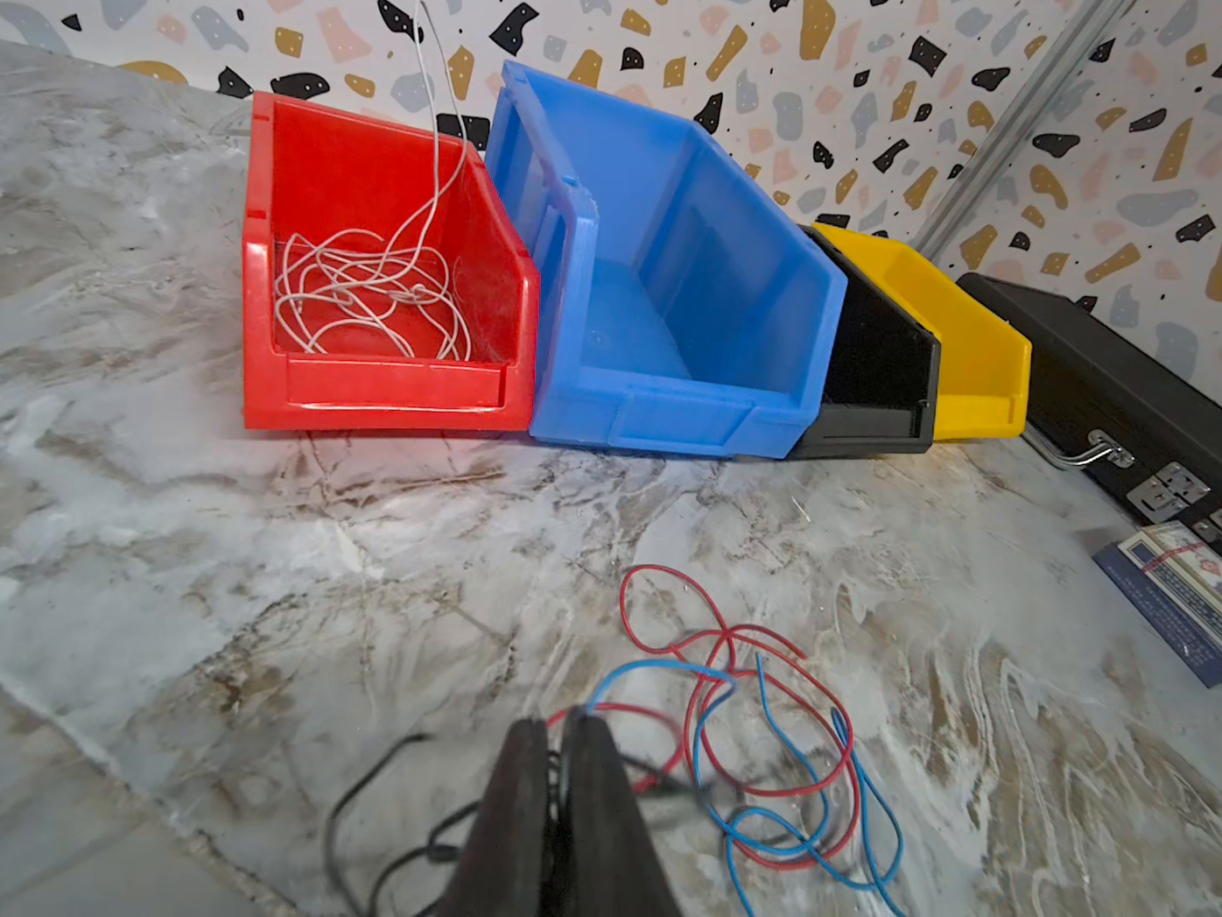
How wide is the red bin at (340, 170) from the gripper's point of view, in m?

0.116 m

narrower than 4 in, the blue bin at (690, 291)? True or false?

false

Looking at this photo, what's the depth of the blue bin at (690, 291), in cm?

40.8 cm

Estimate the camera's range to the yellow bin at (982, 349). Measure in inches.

18.0 in

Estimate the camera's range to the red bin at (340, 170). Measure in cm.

33.1 cm

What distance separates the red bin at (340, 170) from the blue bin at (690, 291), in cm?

23.3 cm

